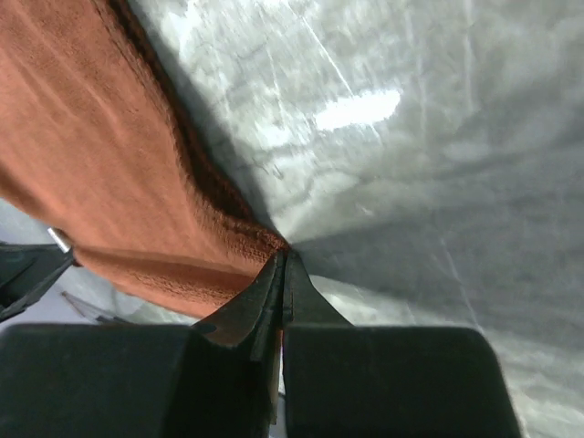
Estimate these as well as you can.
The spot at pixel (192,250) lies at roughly 185 mm from the camera.
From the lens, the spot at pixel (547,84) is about 65 mm away.
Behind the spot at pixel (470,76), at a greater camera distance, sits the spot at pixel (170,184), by 86 mm.
